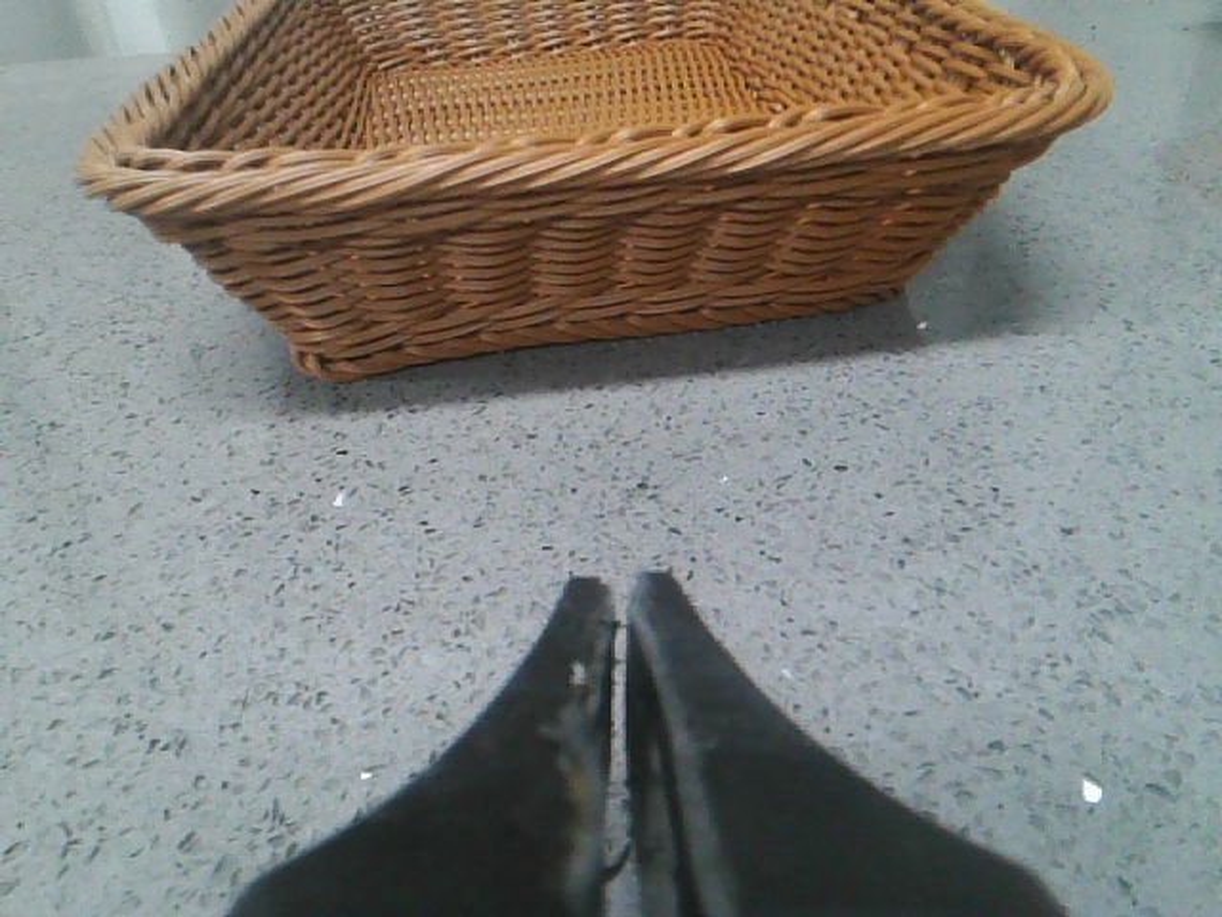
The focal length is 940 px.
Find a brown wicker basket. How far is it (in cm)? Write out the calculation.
Pixel: (571, 230)
Edge pixels: (84, 191), (997, 191)
Size in the image = 997 - 84 = 913 px
Actual size ≈ 21.3 cm
Distance from the camera = focal length · actual size / size in the image = 940 · 21.3 / 913 = 21.9 cm
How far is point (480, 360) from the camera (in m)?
0.261
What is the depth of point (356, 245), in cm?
21.1
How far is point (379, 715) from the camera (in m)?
0.166
